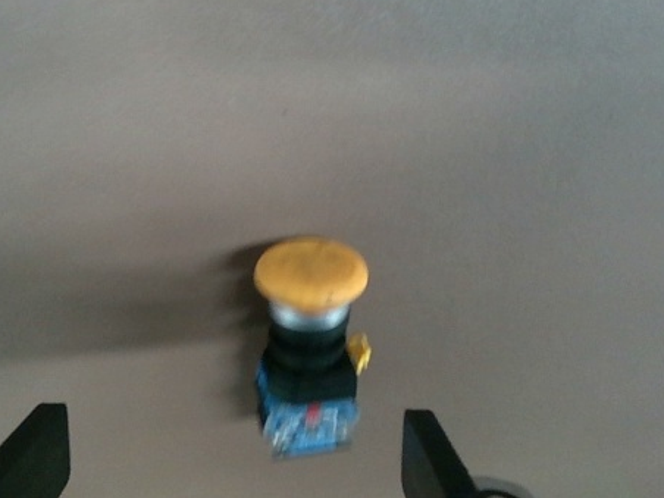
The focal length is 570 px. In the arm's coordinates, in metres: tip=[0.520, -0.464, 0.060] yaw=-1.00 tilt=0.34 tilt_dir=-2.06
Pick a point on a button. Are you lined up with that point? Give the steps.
Button: pixel (309, 351)
Spot straight below the gripper: (217, 327)
Offset right in the picture ≈ 0.030 m
Offset up in the picture ≈ 0.002 m
Picture right, in the arm's axes = (cos(yaw), sin(yaw)) = (cos(-1.00), sin(-1.00)) = (0.540, -0.841)
Picture up, in the arm's axes = (-sin(yaw), cos(yaw)) = (0.841, 0.540)
Move = offset right * picture right + offset up * picture up = 0.030 * (0.540, -0.841) + 0.002 * (0.841, 0.540) = (0.018, -0.024) m
New position = tip + move = (0.520, -0.464) + (0.018, -0.024) = (0.538, -0.488) m
Distance to move = sqrt(0.018^2 + (-0.024)^2) = 0.030 m
Lined up (within 0.02 m)? 0.030 >= 0.02, so no
